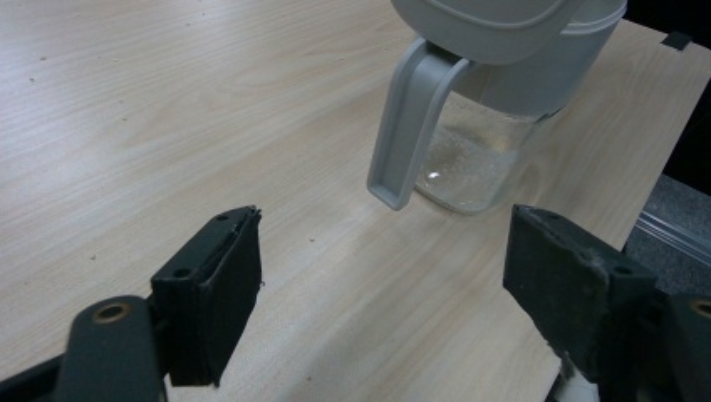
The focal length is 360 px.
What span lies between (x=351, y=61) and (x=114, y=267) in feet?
0.743

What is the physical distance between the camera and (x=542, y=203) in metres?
0.213

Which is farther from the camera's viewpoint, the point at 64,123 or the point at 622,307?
the point at 64,123

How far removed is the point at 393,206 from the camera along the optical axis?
166 millimetres

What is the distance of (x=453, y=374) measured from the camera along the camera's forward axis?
0.145 meters

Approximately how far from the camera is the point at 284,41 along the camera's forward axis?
1.018 ft

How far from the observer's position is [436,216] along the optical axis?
199mm

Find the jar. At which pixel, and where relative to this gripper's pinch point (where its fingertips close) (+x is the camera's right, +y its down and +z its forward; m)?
(478, 158), offset (0.049, -0.027, 0.061)

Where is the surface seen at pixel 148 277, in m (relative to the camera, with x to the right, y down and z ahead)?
(-0.090, 0.034, 0.159)

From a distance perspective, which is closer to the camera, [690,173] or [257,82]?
[257,82]

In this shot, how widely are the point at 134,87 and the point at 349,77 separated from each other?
0.152m

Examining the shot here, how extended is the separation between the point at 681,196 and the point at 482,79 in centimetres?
134.3

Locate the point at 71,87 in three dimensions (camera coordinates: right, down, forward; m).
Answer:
(-0.187, -0.074, 0.238)

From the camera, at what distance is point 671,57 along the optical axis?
1.216 ft

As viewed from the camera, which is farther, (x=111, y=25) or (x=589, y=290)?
(x=111, y=25)

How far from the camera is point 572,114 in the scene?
0.281m

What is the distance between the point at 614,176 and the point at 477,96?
6.01 inches

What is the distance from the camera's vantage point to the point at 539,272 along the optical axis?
85 mm
